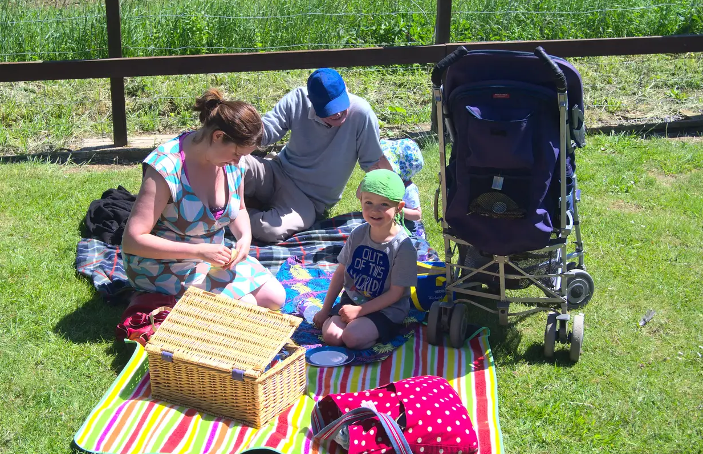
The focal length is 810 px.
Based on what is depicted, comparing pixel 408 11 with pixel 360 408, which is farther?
pixel 408 11

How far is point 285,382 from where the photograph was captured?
3.33 meters

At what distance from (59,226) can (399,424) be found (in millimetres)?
3064

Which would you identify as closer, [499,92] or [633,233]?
[499,92]

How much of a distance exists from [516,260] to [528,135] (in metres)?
0.64

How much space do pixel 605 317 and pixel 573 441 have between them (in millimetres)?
1147

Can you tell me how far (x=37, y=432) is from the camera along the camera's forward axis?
126 inches

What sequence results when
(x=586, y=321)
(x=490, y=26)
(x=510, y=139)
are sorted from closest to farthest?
(x=510, y=139) → (x=586, y=321) → (x=490, y=26)

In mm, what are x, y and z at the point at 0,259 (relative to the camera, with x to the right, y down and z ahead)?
(-2050, 190, 4662)

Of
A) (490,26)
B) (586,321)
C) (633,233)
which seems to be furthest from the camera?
(490,26)

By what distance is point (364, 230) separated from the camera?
3.97 m

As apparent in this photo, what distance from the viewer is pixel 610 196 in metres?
5.85

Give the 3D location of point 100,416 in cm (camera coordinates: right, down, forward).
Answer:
(-102, 77, 326)

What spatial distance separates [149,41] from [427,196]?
134 inches

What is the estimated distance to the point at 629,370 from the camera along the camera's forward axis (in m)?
3.77

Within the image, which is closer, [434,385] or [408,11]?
[434,385]

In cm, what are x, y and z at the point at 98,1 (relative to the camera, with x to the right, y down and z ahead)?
(-272, -242, 859)

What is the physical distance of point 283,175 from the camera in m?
5.39

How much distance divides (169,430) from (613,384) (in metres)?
1.96

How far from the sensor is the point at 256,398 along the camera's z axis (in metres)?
3.14

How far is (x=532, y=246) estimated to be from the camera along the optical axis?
366 centimetres

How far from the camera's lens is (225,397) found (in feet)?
10.6

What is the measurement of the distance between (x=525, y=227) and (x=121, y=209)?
272 centimetres
